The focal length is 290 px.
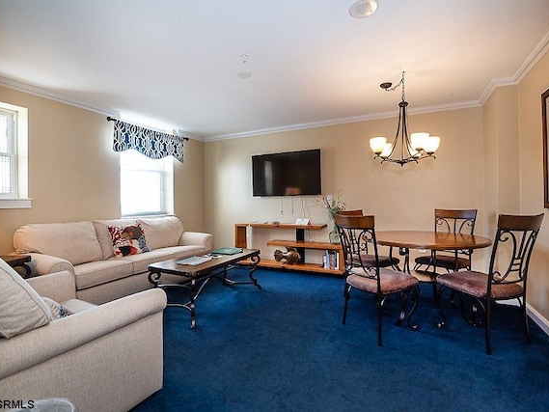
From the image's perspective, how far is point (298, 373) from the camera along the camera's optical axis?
195 cm

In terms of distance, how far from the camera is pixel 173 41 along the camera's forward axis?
2330mm

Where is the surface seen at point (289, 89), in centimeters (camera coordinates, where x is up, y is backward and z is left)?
(132, -331, -18)

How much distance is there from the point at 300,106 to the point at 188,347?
122 inches

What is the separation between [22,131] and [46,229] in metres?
1.12

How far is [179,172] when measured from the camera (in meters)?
5.23

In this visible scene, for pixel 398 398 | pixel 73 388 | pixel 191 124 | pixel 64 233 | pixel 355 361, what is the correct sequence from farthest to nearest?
pixel 191 124
pixel 64 233
pixel 355 361
pixel 398 398
pixel 73 388

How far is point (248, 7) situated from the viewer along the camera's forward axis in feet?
6.32

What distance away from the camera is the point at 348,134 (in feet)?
14.8

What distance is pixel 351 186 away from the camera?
450 centimetres

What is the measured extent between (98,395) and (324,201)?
149 inches

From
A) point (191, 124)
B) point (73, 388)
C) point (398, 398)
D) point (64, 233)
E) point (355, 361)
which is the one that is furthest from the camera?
point (191, 124)

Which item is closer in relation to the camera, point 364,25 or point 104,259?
point 364,25

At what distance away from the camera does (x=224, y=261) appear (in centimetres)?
319

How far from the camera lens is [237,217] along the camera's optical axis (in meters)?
5.43

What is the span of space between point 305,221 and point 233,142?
207 cm

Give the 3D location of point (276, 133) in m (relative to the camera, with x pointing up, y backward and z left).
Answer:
(1.25, -5.06, -0.04)

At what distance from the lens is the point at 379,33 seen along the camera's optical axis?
7.25 ft

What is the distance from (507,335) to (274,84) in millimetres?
3174

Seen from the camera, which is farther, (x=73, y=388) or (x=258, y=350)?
(x=258, y=350)

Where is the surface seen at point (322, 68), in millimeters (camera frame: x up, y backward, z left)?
(1323, -2787, -466)

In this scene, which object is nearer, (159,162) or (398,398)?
(398,398)

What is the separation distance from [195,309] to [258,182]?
8.31 feet
